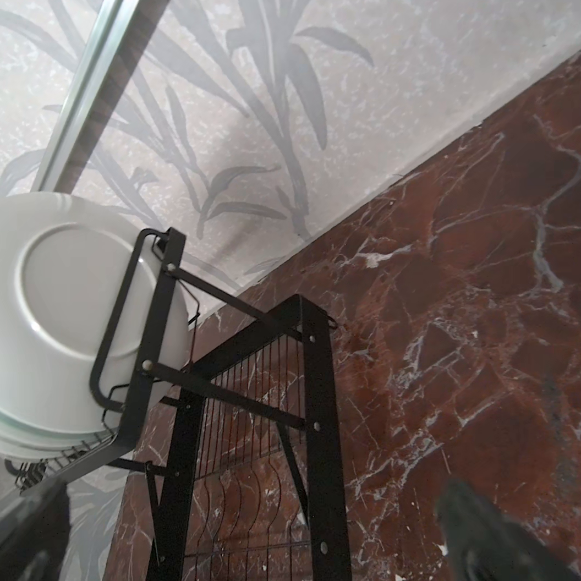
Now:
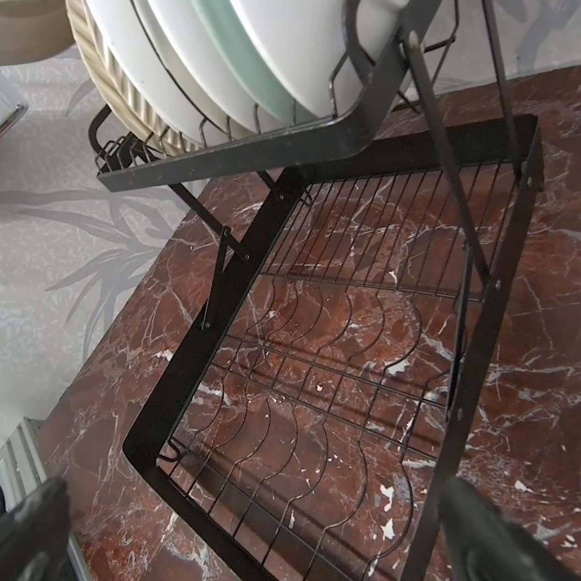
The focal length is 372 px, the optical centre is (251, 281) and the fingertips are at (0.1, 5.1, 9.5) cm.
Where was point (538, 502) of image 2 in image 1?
out of view
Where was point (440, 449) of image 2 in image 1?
out of view
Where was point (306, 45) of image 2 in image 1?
[80, 410]
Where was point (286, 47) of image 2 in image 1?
[71, 417]
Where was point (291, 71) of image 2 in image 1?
[80, 425]
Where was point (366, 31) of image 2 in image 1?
[115, 380]
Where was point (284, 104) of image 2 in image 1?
[91, 434]
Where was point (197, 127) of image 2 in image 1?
[62, 456]
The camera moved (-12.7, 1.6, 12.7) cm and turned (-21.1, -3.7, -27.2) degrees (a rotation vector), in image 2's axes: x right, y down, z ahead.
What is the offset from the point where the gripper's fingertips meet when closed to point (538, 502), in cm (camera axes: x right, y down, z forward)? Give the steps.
In image 1: out of view, so can't triangulate
Depth ≈ 23.9 cm
Right of the camera ≈ 18.6 cm
Down from the camera ≈ 13.3 cm
From the fingertips = (right, down, depth) − fingertips = (18.6, 13.3, 23.9) − (0.1, 5.1, 9.5) = (18.5, 8.2, 14.4) cm
If I closed now, would that point be between the fingertips? no
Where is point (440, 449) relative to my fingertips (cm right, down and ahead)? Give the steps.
In image 1: out of view, so can't triangulate
Depth ≈ 22.8 cm
Right of the camera ≈ 11.7 cm
Down from the camera ≈ 9.6 cm
From the fingertips = (right, down, depth) − fingertips = (11.7, 9.6, 22.8) − (0.1, 5.1, 9.5) = (11.6, 4.5, 13.3) cm
If I closed now, would that point be between the fingertips? no
